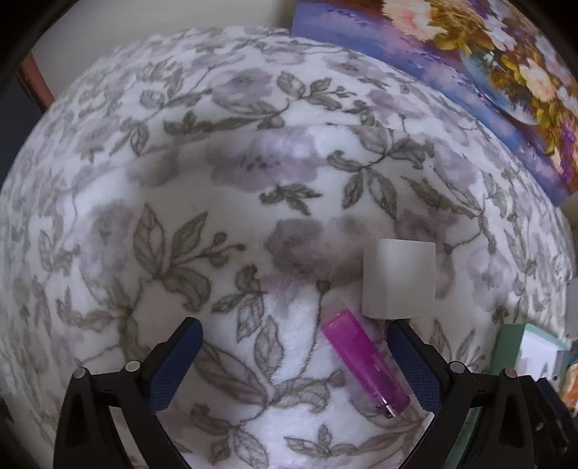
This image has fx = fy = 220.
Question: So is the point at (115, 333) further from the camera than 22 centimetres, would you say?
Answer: no

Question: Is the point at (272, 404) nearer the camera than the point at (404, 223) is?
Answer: yes

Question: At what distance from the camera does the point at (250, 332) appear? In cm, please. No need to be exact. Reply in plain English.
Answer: 12 centimetres from the camera.

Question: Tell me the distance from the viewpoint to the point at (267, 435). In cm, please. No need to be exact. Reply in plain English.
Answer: It's roughly 10 centimetres from the lens.

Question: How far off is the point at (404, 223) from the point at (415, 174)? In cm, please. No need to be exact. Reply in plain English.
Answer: My estimate is 5 centimetres.

